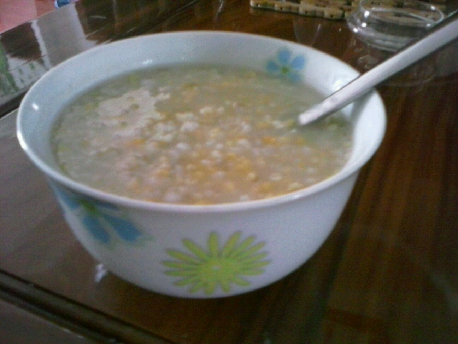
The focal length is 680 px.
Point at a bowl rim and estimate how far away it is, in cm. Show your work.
Pixel: (189, 206)
Edge pixels: (18, 140), (379, 145)
Span in pixels = sqrt((379 - 18)^2 + (145 - 140)^2) = 361 px
Physical span: about 10.8 cm
Distance = focal length * physical span / span in pixels = 680 * 10.8 / 361 = 20.3 cm
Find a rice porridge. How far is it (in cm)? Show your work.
Pixel: (198, 137)
Edge pixels: (53, 135), (351, 139)
Span in pixels = sqrt((351 - 53)^2 + (139 - 135)^2) = 298 px
Physical span: about 12.2 cm
Distance = focal length * physical span / span in pixels = 680 * 12.2 / 298 = 27.8 cm
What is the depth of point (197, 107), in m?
0.307
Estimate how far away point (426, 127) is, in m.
0.346
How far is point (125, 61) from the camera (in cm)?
32.6
